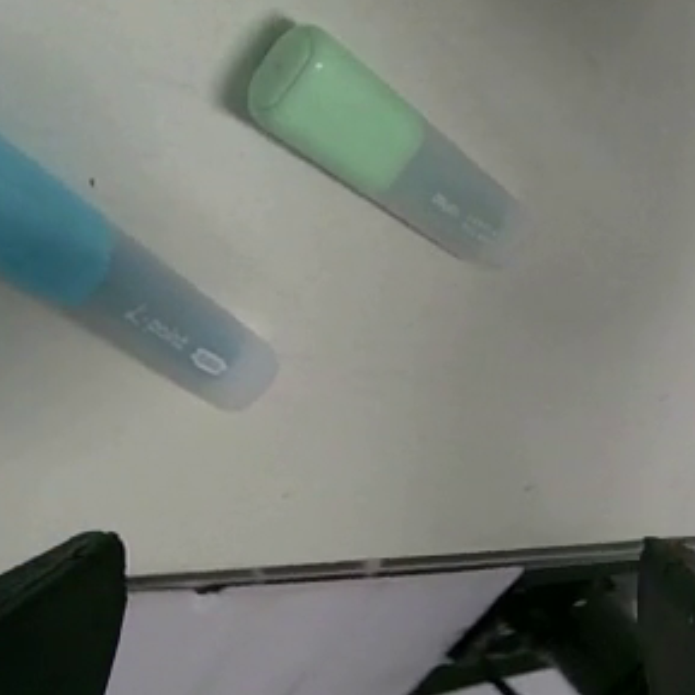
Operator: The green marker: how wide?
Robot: 2.3 cm
